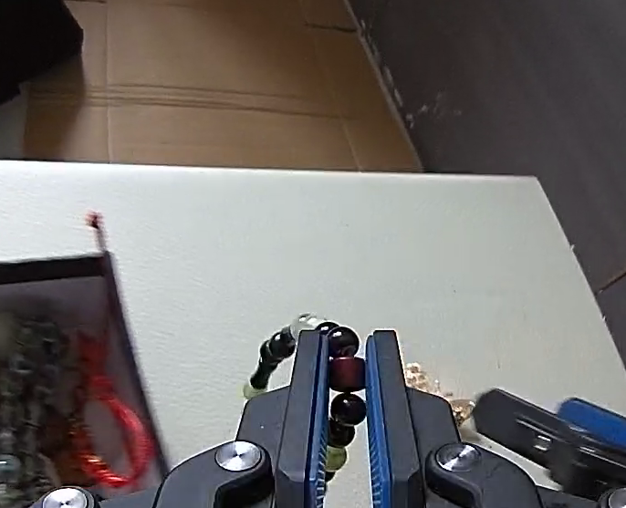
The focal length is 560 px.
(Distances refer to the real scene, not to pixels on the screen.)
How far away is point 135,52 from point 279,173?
72.3cm

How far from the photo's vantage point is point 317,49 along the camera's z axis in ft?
3.517

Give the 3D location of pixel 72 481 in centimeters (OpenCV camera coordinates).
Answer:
(-8.0, 7.7, 16.4)

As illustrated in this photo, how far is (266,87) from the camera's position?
0.961 meters

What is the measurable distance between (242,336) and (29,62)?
0.675m

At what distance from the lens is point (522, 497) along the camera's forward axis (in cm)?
7.5

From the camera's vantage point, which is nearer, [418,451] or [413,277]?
[418,451]

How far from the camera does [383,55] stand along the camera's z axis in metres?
1.100

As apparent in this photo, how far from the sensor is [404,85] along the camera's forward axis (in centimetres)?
104.6

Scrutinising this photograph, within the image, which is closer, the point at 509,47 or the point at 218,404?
the point at 218,404

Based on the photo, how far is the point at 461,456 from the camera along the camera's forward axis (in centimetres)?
8.5

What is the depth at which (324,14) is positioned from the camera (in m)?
1.149

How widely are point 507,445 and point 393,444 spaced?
115 mm

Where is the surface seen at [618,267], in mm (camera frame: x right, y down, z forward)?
(400, 25, 664)

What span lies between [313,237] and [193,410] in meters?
0.108

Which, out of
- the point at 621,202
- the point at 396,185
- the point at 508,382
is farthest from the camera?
the point at 621,202

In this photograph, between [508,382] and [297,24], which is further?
[297,24]

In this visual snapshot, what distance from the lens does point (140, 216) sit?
0.247m

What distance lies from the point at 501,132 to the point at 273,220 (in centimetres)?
66.6

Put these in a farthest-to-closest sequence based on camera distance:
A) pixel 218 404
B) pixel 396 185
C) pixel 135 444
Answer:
pixel 396 185, pixel 218 404, pixel 135 444

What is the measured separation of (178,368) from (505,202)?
0.769ft

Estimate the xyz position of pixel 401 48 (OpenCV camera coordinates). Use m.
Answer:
(0.172, -0.403, 1.045)

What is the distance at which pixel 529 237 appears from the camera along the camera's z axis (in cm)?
34.3
